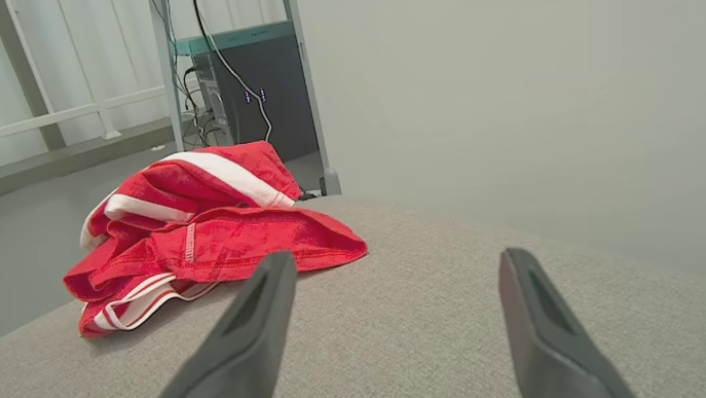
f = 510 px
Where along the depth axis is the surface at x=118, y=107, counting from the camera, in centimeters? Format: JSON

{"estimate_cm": 274.7}

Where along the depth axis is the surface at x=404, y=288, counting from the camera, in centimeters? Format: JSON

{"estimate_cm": 38.9}

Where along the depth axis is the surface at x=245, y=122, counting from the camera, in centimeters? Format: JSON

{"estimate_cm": 193.1}

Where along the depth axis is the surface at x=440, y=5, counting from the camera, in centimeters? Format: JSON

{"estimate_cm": 73.7}

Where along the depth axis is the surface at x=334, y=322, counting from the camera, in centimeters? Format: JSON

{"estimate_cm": 36.2}

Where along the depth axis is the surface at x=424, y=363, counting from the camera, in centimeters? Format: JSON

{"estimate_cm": 30.5}

